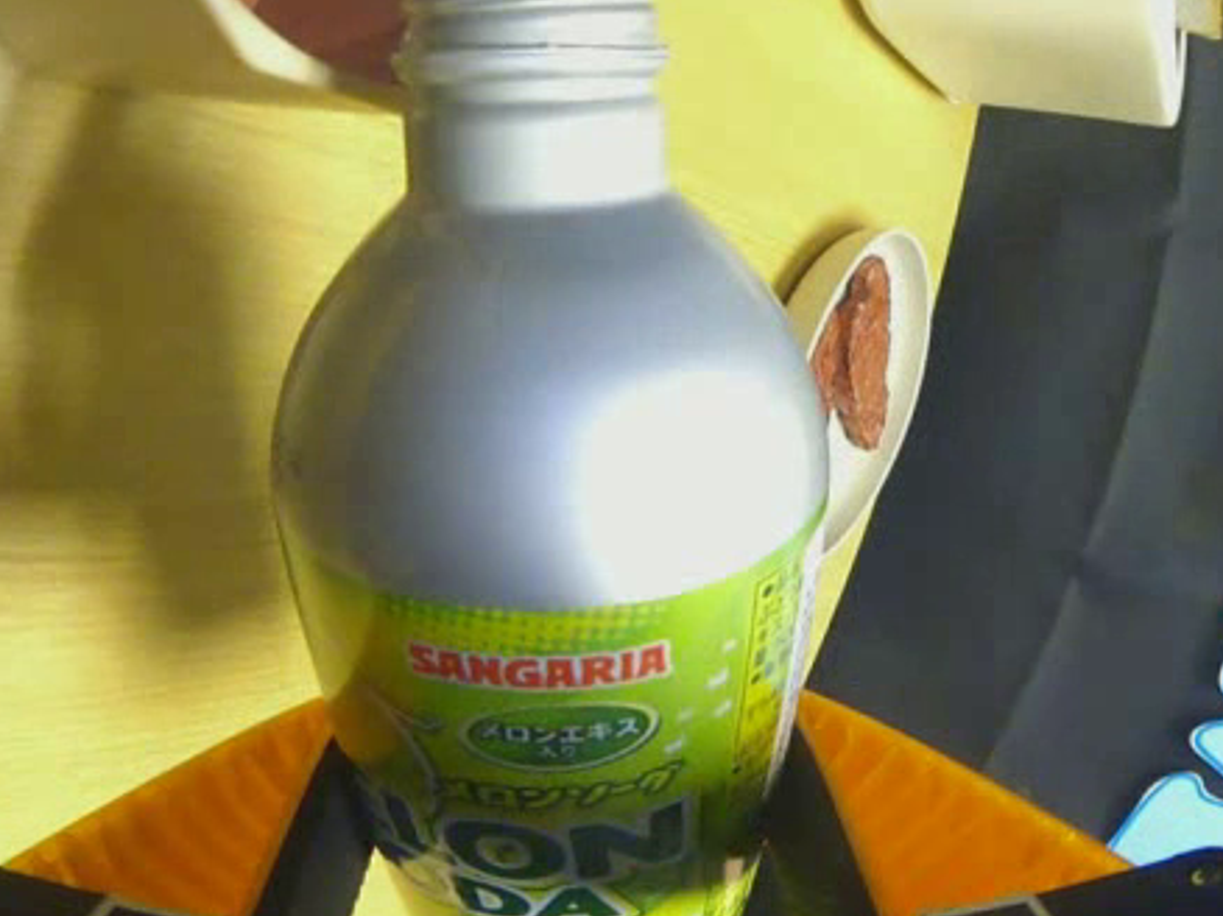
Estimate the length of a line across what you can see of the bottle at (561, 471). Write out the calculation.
Real size: about 5.9 cm
Edge pixels: (275, 471), (830, 471)
Size in pixels = 830 - 275 = 555 px
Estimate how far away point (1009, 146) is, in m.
0.68
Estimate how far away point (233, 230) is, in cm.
25.7
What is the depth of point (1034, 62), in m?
0.45
